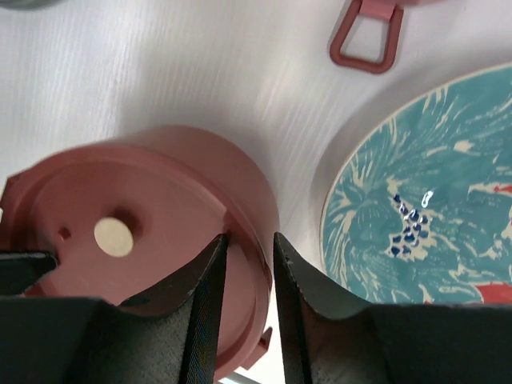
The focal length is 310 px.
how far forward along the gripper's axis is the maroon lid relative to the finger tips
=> 14mm or so.
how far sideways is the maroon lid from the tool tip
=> Maybe 38mm left.
